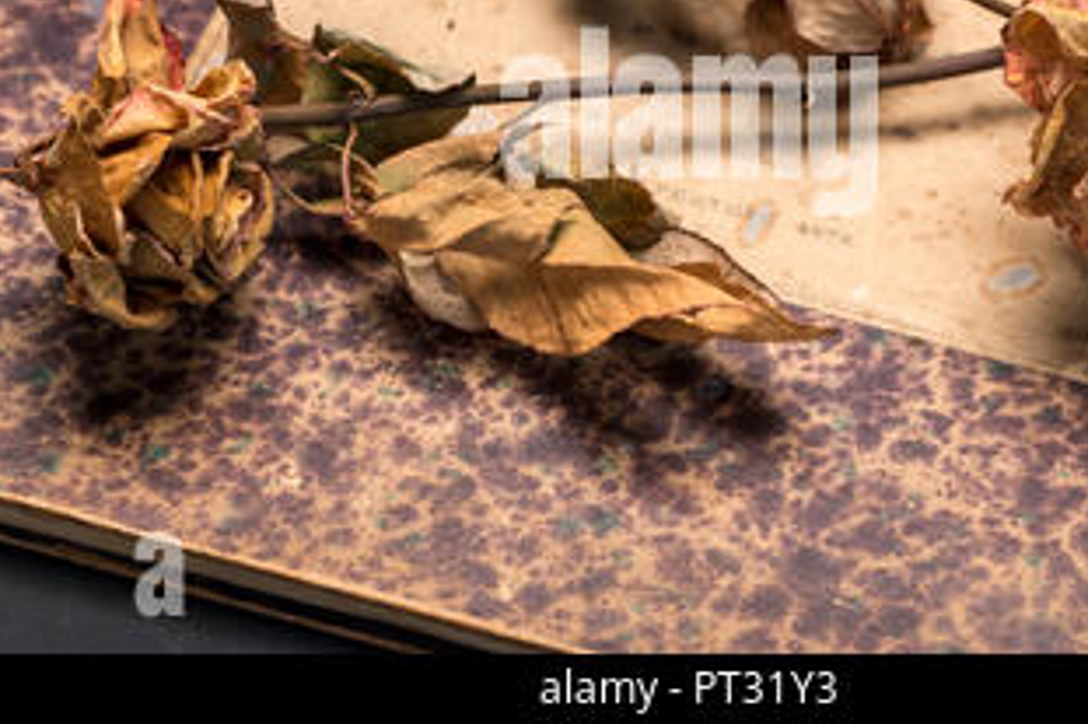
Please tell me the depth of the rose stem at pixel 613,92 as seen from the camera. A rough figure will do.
54 centimeters
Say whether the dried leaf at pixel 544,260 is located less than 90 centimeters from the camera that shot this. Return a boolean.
true
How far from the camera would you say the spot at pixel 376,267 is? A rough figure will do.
54 centimeters
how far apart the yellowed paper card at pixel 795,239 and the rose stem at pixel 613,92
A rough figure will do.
3 centimeters
